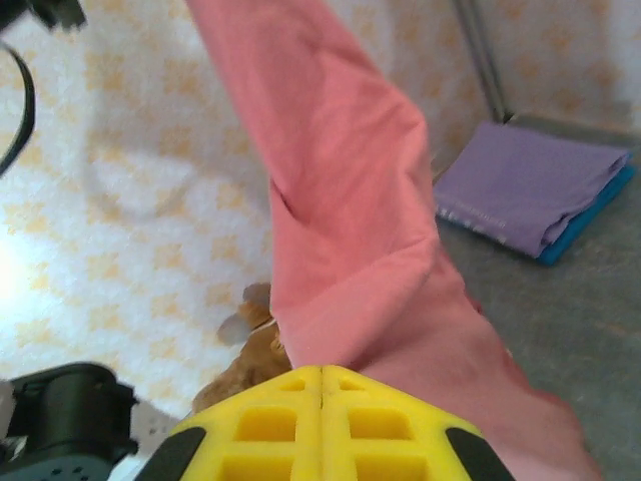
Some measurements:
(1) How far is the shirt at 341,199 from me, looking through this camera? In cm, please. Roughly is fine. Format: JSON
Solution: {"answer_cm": 25}
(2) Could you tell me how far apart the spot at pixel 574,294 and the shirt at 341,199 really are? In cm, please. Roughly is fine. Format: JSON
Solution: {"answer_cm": 45}
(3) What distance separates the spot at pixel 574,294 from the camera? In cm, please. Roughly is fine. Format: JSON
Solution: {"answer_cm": 54}
